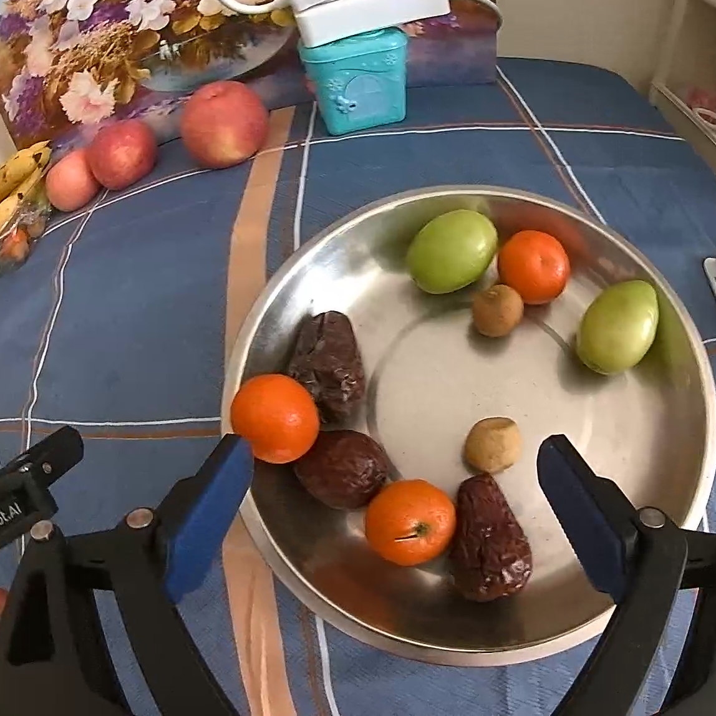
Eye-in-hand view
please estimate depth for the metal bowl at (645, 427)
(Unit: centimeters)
16.0

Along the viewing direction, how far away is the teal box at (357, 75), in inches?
9.6

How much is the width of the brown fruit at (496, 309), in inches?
1.1

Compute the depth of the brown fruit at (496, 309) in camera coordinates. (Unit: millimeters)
181

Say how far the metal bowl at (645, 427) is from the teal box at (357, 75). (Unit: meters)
0.300

